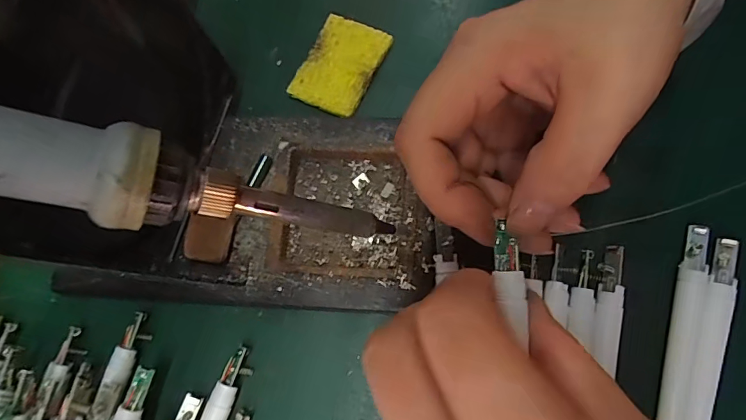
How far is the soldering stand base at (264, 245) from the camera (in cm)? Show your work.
Opposite edges: (52, 274), (431, 286)
Physical size: about 19.5 cm
Size in the image = sqrt((431 - 52)^2 + (286 - 274)^2) = 379 px
Focal length: about 440 px
Depth = focal length * physical size / size in the image = 440 * 19.5 / 379 = 22.6 cm
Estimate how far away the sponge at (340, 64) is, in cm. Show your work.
Opposite edges: (363, 23), (317, 108)
Physical size: about 5.5 cm
Size in the image = sqrt((363 - 317)^2 + (108 - 23)^2) = 97 px
Depth = focal length * physical size / size in the image = 440 * 5.5 / 97 = 24.9 cm
